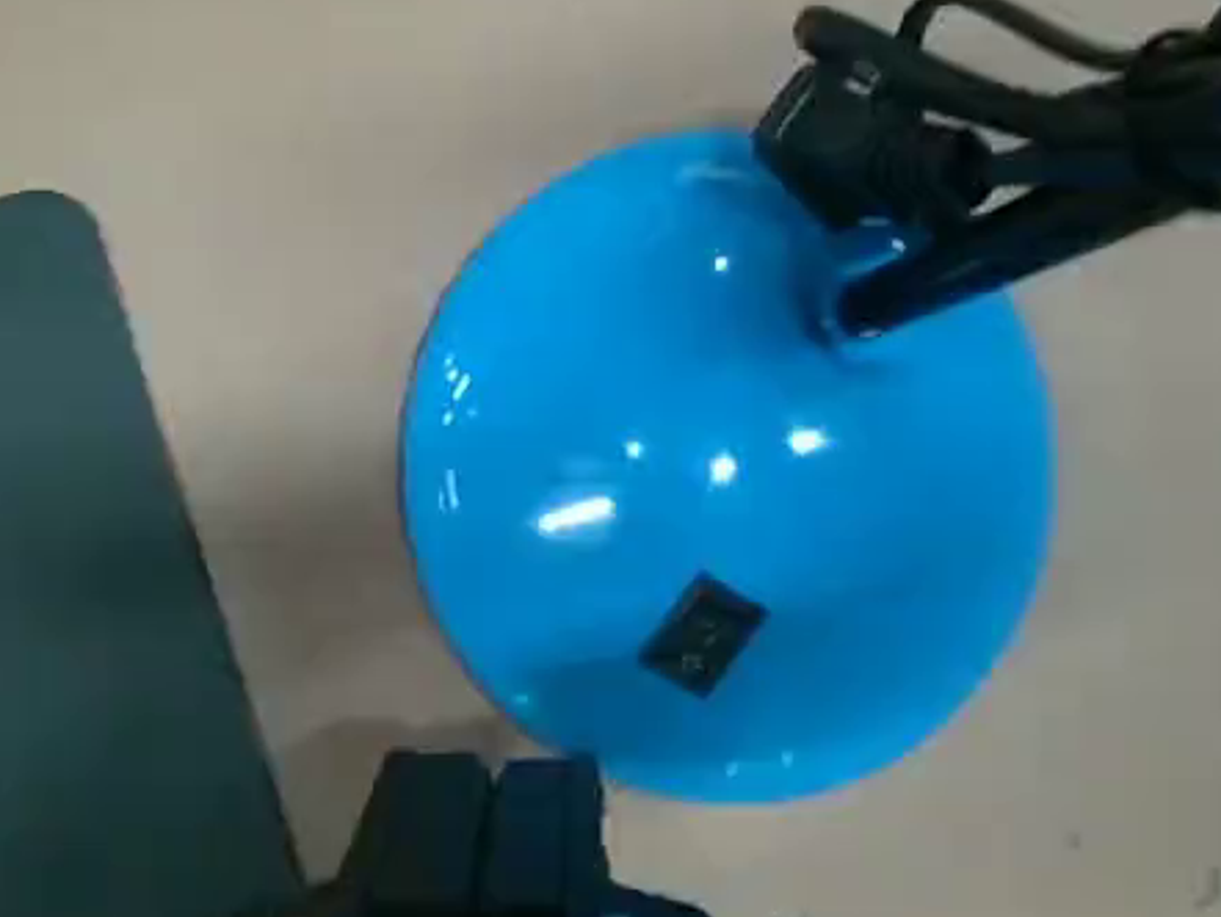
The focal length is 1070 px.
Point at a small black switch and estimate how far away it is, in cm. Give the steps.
Pixel: (705, 636)
Endpoints: (669, 681), (734, 592)
Span in pixels = √((734 − 669)² + (681 − 592)²) = 110 px
Physical span ≈ 2.0 cm
Distance from the camera = focal length × physical span ÷ span in pixels = 1070 × 2.0 ÷ 110 = 19.5 cm
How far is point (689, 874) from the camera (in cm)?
22.4
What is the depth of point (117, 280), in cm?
20.9
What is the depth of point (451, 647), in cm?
21.7
